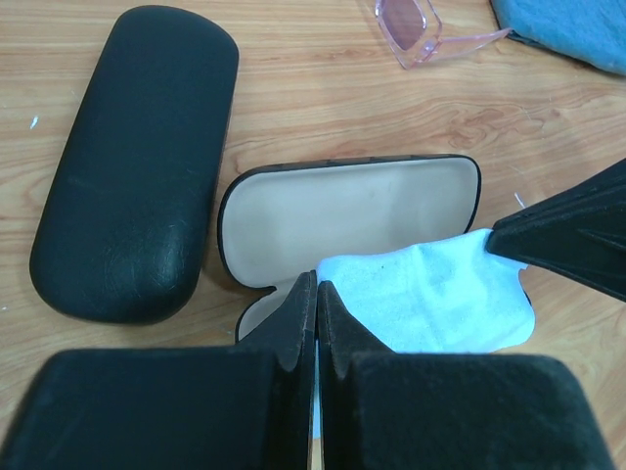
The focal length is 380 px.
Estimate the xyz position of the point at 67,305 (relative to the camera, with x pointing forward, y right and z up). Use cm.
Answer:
(13.5, -9.0, -2.4)

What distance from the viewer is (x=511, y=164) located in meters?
0.312

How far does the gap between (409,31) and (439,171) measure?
0.127 meters

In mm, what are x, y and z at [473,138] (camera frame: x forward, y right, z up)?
(303, 124, 80)

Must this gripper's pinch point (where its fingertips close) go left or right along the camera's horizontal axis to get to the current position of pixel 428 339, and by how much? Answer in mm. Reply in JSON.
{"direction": "right", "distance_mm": 48}

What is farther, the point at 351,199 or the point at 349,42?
the point at 349,42

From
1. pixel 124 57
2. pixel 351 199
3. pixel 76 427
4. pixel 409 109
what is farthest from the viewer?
pixel 409 109

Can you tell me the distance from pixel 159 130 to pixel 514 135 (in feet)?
0.957

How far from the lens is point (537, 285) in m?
0.278

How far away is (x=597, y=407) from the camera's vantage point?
0.860 feet

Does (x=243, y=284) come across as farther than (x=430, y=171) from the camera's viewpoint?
No

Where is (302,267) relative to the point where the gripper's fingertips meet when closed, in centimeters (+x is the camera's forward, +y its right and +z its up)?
(4.6, -0.8, 0.4)

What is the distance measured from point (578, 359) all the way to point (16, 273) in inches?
13.35

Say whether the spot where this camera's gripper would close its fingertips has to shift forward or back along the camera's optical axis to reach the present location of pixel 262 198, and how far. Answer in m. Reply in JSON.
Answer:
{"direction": "forward", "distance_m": 0.025}

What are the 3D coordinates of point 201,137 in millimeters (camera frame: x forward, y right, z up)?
(170, -52, 45)

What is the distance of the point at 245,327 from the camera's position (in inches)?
6.69

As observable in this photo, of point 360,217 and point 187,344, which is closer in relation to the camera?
point 187,344

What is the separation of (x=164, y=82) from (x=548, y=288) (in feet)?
0.936

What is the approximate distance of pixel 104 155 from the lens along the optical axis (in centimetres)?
15.1

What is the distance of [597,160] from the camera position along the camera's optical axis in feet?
1.213

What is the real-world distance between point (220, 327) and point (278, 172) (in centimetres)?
7.7

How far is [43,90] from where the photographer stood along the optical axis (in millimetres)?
183

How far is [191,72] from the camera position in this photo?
179mm

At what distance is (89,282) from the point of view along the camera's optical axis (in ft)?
0.453

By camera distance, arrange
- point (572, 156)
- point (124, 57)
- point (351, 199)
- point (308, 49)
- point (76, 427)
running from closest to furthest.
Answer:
1. point (76, 427)
2. point (124, 57)
3. point (351, 199)
4. point (308, 49)
5. point (572, 156)

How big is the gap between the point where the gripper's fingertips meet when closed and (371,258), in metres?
0.030

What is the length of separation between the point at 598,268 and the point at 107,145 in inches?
8.54
